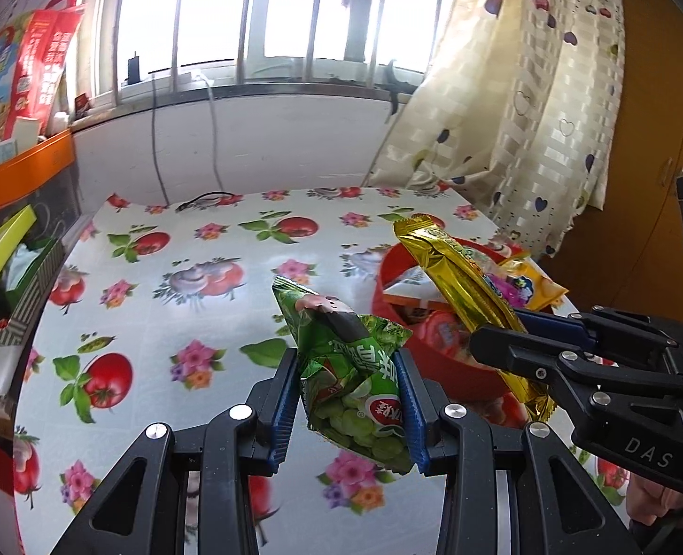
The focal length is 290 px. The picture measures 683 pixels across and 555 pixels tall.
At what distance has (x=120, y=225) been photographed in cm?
40.3

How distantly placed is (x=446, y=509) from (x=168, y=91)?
2.246 ft

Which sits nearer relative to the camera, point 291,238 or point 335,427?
point 335,427

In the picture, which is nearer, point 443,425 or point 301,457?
point 443,425

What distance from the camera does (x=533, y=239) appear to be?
31.82 inches

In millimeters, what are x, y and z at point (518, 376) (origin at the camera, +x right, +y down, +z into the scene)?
(82, 45, 111)

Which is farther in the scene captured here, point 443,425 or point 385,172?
point 385,172

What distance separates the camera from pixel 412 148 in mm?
589

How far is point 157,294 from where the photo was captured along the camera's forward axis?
30.6cm

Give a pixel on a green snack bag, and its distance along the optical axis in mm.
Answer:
(353, 371), 95 mm

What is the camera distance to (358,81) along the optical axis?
1.809ft

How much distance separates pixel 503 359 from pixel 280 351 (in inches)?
8.24

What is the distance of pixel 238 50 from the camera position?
1.365 ft

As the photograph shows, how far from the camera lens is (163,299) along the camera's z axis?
30.2 cm

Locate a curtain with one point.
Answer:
(510, 123)

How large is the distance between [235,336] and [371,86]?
582mm

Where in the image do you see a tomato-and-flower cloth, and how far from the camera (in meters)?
(196, 297), 0.312 meters

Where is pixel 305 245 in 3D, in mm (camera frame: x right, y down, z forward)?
(-53, -47, 417)

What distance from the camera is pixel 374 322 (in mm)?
119

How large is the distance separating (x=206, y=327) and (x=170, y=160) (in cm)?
43.8
